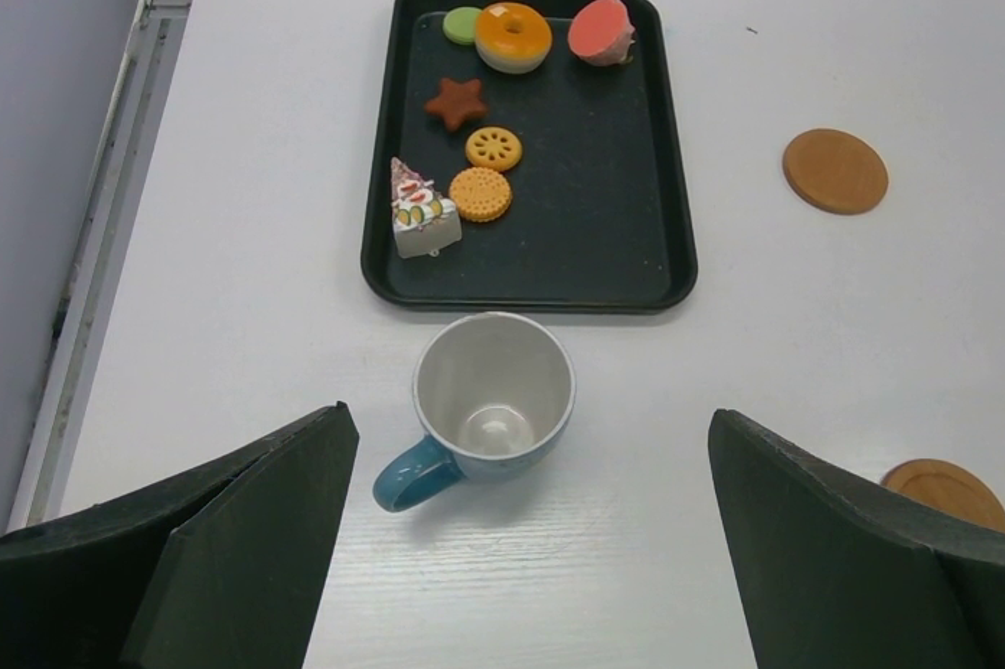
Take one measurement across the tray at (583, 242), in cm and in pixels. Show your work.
Physical size ≈ 24.1 cm
Edge pixels: (374, 155), (681, 155)
Size in pixels = 681 - 374 = 307 px
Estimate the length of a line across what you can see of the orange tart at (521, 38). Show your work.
Physical size ≈ 6.5 cm
Edge pixels: (475, 38), (551, 38)
Size in pixels = 551 - 475 = 76 px
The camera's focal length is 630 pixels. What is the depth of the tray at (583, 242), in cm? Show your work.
Depth = focal length · physical size / size in pixels = 630 · 24.1 / 307 = 49.5 cm
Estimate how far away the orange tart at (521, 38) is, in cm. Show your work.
Depth = focal length · physical size / size in pixels = 630 · 6.5 / 76 = 53.9 cm
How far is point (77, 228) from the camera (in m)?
0.47
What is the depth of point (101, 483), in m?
0.38
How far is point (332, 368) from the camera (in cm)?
42.1
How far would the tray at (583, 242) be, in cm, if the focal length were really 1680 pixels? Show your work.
Depth = focal length · physical size / size in pixels = 1680 · 24.1 / 307 = 131.9 cm
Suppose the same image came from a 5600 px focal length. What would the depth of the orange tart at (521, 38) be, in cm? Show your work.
Depth = focal length · physical size / size in pixels = 5600 · 6.5 / 76 = 478.9 cm
